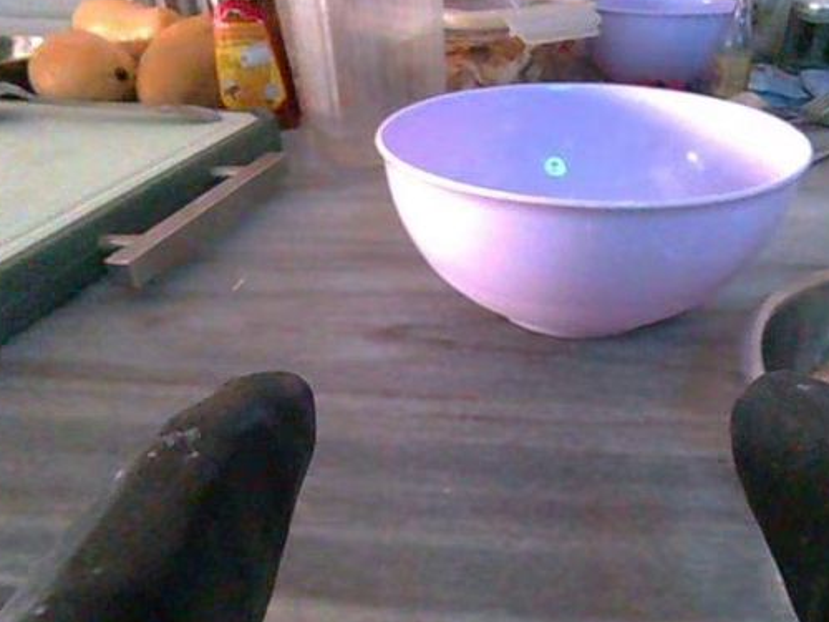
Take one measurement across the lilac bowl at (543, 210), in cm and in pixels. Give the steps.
Real size ≈ 11.5 cm
Endpoints: (397, 210), (785, 210)
Size in the image = 785 − 397 = 388 px
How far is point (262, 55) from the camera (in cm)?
42.9
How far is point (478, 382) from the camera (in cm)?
21.1
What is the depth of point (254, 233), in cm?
30.8
